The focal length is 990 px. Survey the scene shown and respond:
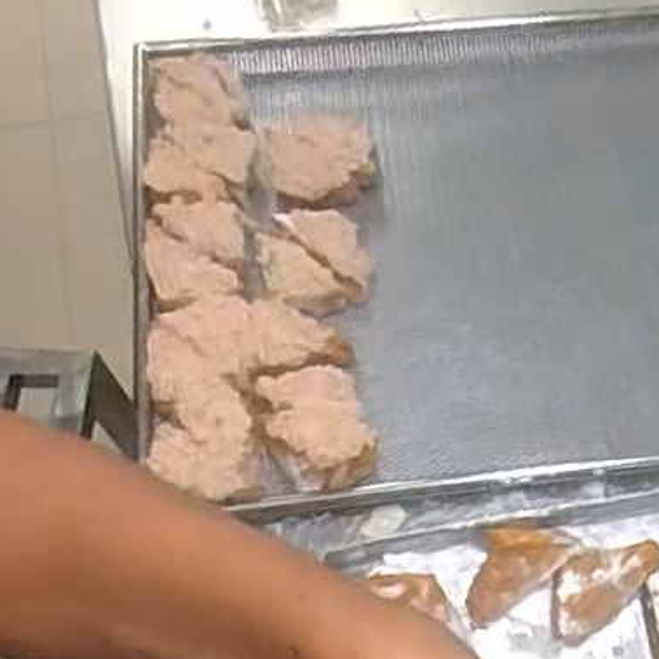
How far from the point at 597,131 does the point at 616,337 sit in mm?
219

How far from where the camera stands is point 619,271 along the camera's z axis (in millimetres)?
785

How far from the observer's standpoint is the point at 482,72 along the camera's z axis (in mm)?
913

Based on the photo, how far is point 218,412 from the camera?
2.312ft

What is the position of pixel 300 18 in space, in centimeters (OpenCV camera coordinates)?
(-1.9, -27.0, 94.3)

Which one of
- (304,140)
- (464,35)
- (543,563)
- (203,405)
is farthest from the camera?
(464,35)

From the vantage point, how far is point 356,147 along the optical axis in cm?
80.0

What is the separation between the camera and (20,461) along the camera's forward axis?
33.8 centimetres

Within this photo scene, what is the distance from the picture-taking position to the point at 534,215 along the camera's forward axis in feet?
2.697

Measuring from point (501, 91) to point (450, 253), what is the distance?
0.651 feet

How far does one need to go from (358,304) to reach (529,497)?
0.203 meters

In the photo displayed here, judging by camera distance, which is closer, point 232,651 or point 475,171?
point 232,651

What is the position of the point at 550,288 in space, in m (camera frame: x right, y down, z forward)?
(0.174, -0.032, 0.778)

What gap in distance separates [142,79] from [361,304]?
28.1cm

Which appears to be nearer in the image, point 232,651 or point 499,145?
point 232,651

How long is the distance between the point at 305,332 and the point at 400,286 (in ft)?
0.329

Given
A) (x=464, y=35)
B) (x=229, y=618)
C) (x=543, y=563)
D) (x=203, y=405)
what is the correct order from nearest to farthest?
(x=229, y=618), (x=543, y=563), (x=203, y=405), (x=464, y=35)

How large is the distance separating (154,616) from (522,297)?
1.766ft

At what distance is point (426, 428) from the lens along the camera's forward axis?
698 millimetres

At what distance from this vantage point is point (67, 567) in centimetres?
30.3

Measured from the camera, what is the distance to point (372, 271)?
0.778 meters

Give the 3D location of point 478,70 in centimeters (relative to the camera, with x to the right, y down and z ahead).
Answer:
(13.5, -22.7, 91.1)

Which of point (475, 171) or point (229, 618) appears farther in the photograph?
point (475, 171)
